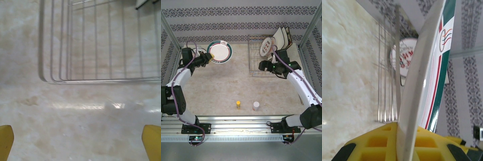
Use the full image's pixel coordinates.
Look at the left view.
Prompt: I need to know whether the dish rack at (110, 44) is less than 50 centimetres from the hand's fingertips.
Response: yes

